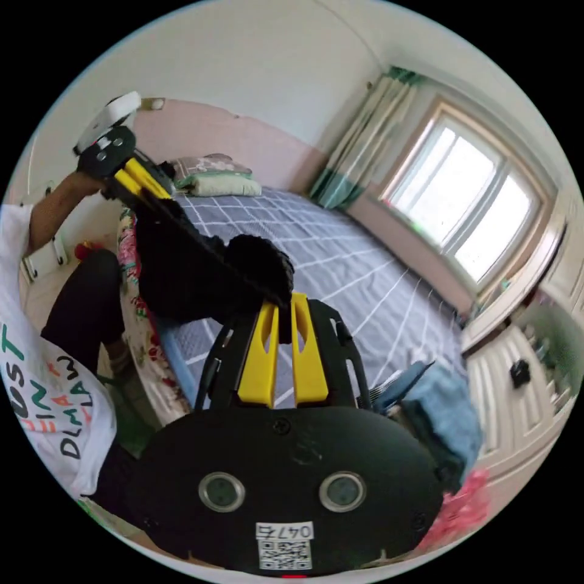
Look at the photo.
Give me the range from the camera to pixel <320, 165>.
I'd estimate 62.9 in.
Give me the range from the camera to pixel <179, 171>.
I'd estimate 28.1 in.
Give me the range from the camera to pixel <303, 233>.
I'd estimate 39.7 in.
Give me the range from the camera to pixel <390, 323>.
I'd estimate 31.0 in.
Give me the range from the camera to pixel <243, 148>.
I'd estimate 41.0 in.
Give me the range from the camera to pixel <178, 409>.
I'd estimate 10.0 in.
